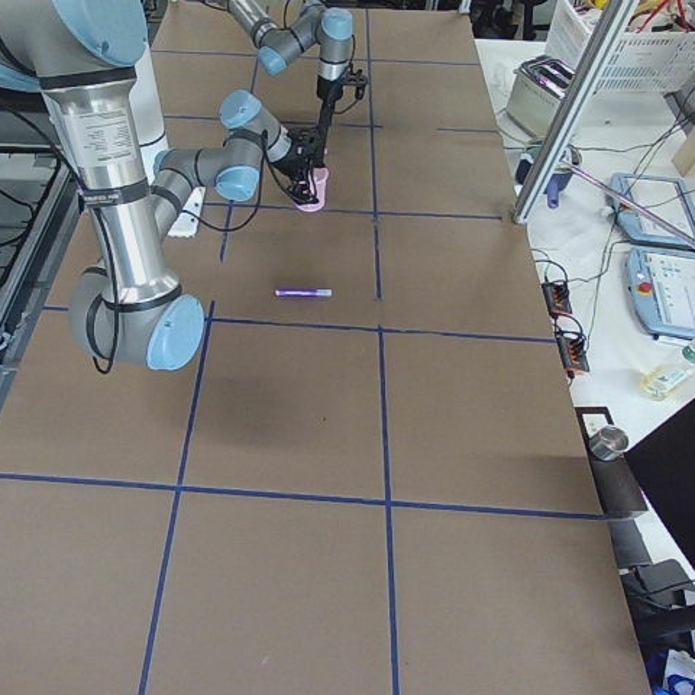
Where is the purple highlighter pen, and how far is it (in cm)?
(283, 291), 129.0 cm
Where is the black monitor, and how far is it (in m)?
(692, 465), 0.853 m
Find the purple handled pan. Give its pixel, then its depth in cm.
(562, 178), 162.2 cm
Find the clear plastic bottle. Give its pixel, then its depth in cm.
(656, 384), 123.0 cm
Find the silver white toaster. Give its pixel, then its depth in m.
(539, 86), 1.738 m
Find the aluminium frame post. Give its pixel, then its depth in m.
(618, 22), 1.013 m
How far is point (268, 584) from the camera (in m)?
0.927
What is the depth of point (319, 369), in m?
1.176
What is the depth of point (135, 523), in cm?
98.7
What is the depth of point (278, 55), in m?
1.414
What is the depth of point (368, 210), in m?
1.468
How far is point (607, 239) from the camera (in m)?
1.550
